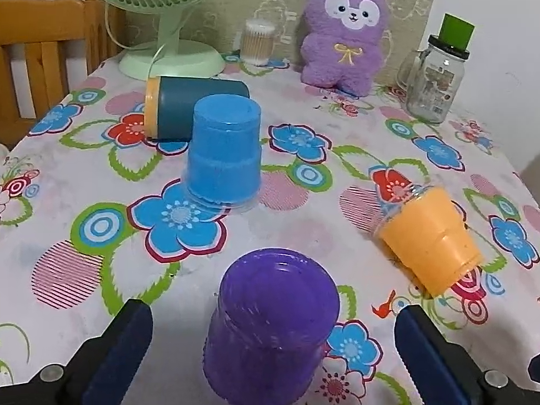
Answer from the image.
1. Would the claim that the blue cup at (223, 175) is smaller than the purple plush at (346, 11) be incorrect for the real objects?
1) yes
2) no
2)
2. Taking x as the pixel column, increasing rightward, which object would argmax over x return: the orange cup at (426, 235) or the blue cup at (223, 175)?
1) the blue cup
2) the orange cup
2)
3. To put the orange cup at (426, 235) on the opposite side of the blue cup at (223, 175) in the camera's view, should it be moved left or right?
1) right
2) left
2)
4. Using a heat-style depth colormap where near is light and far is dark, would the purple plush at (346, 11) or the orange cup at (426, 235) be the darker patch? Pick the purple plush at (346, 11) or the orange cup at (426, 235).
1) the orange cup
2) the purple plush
2)
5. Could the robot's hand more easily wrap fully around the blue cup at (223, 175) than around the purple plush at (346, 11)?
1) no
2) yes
2)
